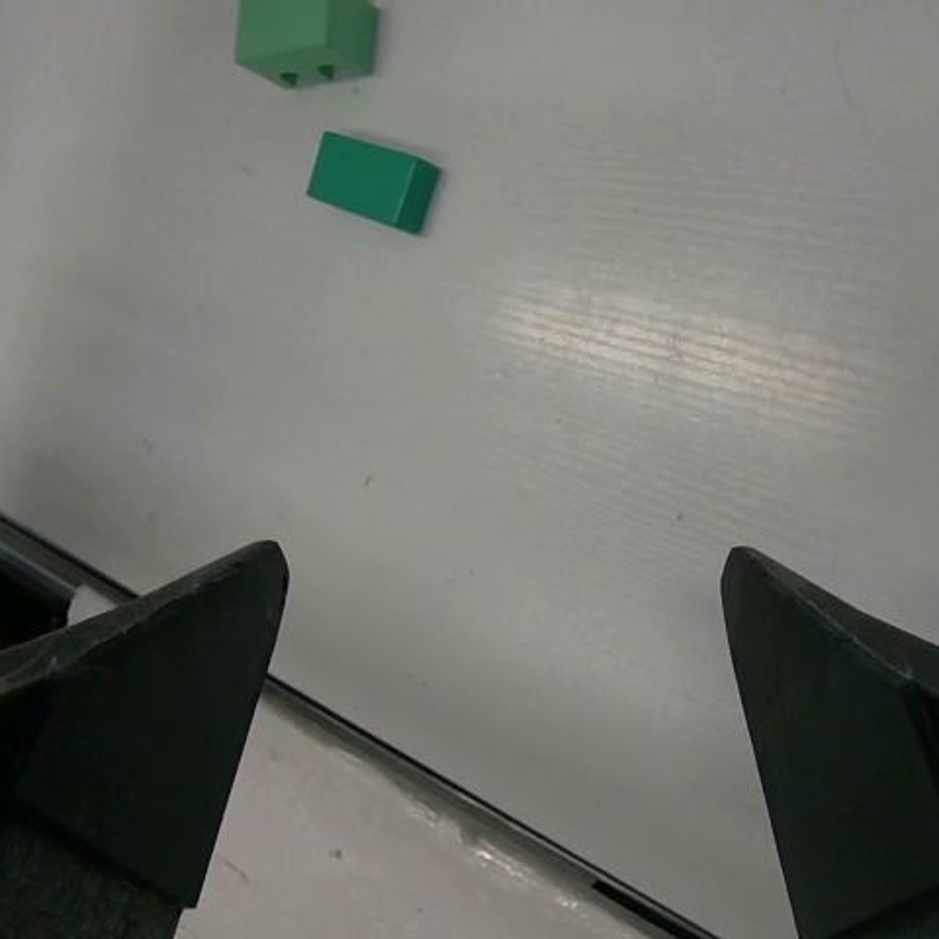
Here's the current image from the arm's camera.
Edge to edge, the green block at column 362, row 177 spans 1.1 in.
